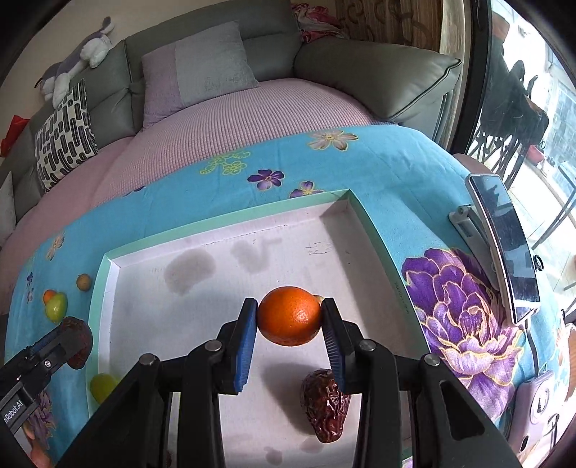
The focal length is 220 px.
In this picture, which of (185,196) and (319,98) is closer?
(185,196)

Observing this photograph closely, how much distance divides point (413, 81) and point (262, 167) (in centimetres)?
39.1

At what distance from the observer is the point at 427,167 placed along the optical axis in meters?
0.255

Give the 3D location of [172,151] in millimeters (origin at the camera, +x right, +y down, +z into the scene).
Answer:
(-234, -197, 378)

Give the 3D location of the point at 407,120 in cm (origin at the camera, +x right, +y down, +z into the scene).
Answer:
(27.2, -28.5, 38.2)

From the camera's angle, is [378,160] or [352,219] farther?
[378,160]

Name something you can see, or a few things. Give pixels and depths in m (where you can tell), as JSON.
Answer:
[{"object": "tray", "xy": [230, 216], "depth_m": 0.202}, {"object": "phone", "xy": [504, 245]}]

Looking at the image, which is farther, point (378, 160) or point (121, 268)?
point (378, 160)

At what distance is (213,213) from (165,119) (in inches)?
21.04

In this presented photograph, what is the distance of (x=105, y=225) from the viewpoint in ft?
0.909

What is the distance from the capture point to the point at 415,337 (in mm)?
129

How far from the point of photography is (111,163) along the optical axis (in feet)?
1.768

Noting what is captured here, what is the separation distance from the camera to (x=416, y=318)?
128mm

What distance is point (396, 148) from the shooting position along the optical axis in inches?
11.33

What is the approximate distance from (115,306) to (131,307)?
29 millimetres

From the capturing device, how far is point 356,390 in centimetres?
6.7

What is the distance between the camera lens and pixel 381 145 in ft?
0.969

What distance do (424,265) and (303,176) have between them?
6.96 inches
